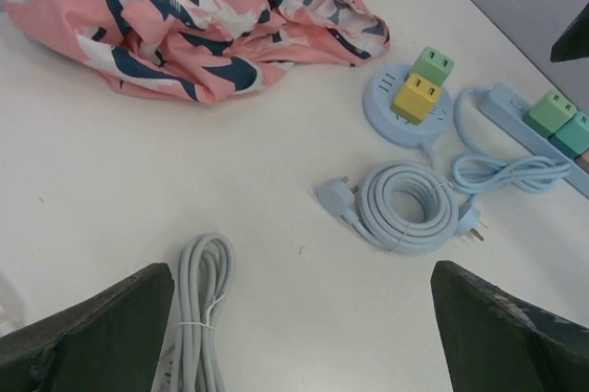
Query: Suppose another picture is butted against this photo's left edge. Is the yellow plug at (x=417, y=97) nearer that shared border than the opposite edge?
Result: no
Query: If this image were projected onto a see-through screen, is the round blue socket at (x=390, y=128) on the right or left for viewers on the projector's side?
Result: right
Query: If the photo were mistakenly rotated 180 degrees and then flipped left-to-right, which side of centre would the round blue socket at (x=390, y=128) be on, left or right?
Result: right
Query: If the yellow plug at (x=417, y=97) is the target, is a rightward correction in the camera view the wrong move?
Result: no
